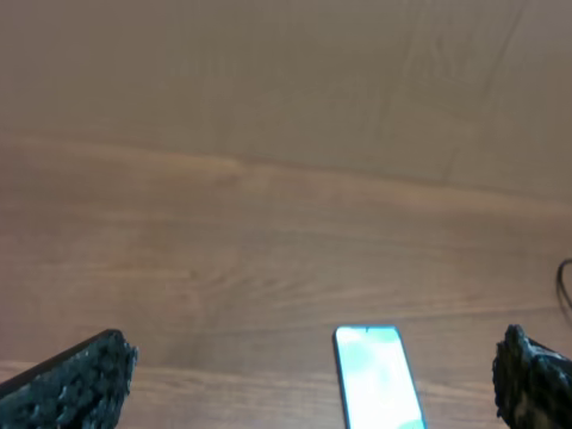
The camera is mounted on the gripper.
fingertips → the phone - 31.8 centimetres
